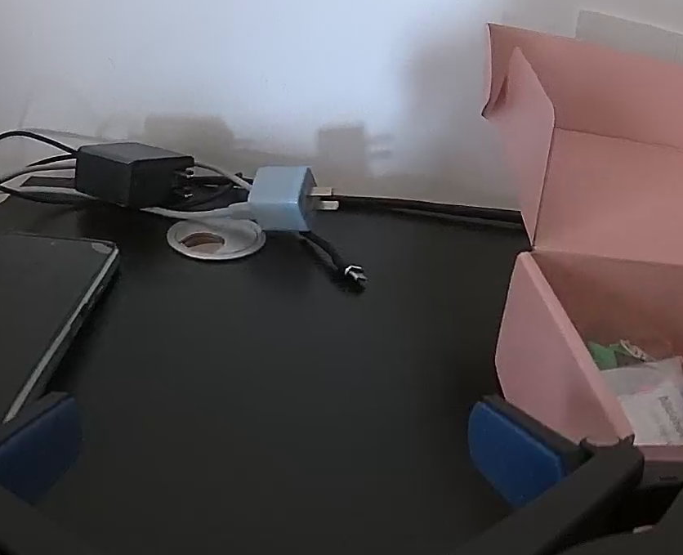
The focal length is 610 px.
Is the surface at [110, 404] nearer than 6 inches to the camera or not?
No
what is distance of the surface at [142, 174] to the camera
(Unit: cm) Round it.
Around 35 centimeters
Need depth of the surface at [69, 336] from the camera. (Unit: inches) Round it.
Around 9 inches
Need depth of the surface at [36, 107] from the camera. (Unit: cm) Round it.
Around 42 centimeters
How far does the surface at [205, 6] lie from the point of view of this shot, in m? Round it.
Around 0.39 meters
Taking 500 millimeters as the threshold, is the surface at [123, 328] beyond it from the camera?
No
